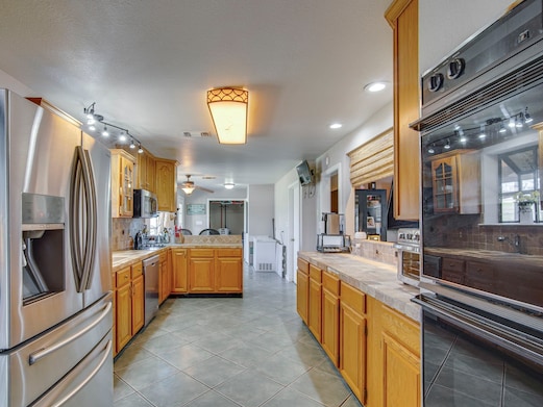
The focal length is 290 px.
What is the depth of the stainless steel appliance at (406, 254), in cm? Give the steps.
Edges: (408, 227), (409, 285)
True span: about 31.9 cm
Span in pixels = sqrt((409 - 408)^2 + (285 - 227)^2) = 58 px
Distance from the camera = focal length * true span / span in pixels = 290 * 31.9 / 58 = 159.5 cm
